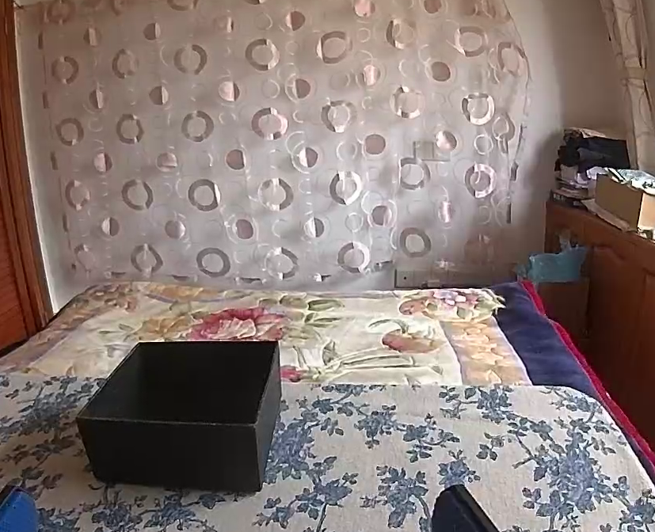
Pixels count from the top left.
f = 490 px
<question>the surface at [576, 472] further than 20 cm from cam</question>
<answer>Yes</answer>
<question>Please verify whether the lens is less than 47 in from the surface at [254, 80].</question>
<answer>No</answer>
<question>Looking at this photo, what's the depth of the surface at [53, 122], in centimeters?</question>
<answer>~206.3 cm</answer>
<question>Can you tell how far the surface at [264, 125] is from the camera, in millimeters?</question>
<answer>~2115 mm</answer>
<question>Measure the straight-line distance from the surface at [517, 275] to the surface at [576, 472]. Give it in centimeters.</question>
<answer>~175.5 cm</answer>
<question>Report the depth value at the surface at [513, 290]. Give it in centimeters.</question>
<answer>~149.0 cm</answer>
